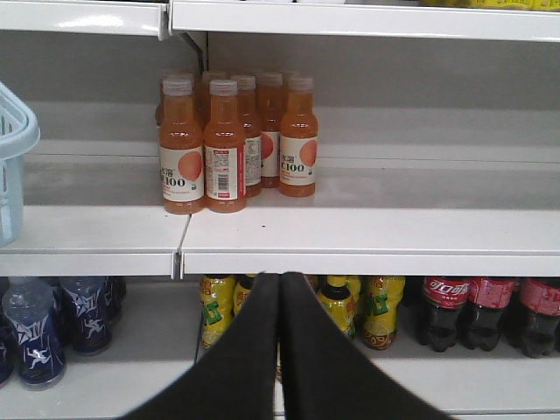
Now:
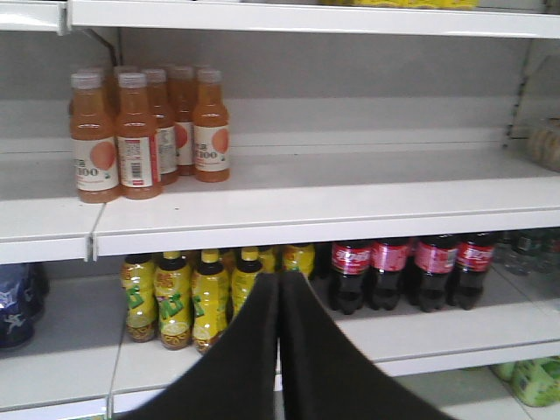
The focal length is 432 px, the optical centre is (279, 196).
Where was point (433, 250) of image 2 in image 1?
[545, 289]
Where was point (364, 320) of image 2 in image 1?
[456, 360]
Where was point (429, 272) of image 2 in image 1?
[537, 313]
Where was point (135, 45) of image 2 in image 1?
[225, 49]
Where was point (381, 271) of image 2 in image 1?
[481, 307]
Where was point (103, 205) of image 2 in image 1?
[188, 216]
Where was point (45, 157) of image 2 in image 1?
[131, 162]
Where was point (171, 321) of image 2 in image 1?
hidden
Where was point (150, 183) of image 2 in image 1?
[235, 196]
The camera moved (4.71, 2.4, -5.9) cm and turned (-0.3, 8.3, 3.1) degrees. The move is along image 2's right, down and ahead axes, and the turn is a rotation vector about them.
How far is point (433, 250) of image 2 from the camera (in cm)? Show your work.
Same point in image 1: (545, 289)
Lens distortion: small
With the camera's turn undone = (545, 289) rotated by (0.3, -8.3, -3.1) degrees = (469, 268)
Disparity in x = 469 − 433 = 36 px
Pixels from centre = 469 − 279 = 190 px
Depth = (focal length × move right − pixels from centre × move ahead) / disparity = (432 × 4.71 − 190 × (-5.9)) / 36 = (2034.72 − (-1121)) / 36 = 3155.72 / 36 = 87.7 cm
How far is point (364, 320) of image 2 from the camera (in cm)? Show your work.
Same point in image 1: (456, 360)
Lens distortion: small
With the camera's turn undone = (456, 360) rotated by (0.3, -8.3, -3.1) degrees = (394, 342)
Disparity in x = 394 − 364 = 30 px
Pixels from centre = 394 − 279 = 115 px
Depth = (focal length × move right − pixels from centre × move ahead) / disparity = (432 × 4.71 − 115 × (-5.9)) / 30 = (2034.72 − (-678.5)) / 30 = 2713.22 / 30 = 90.4 cm
